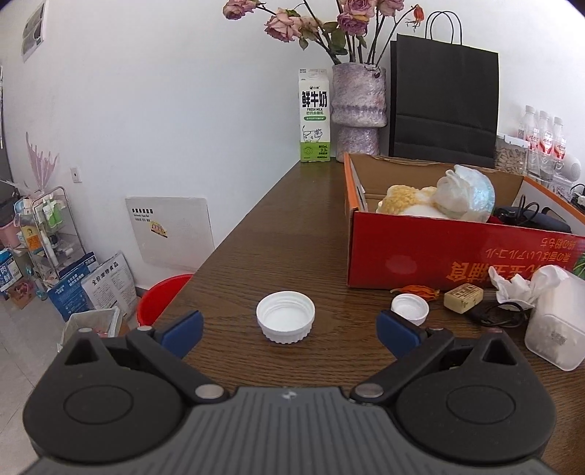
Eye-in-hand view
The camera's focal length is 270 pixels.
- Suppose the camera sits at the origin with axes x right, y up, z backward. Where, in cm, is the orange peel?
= (10.3, -3.8, -20.4)
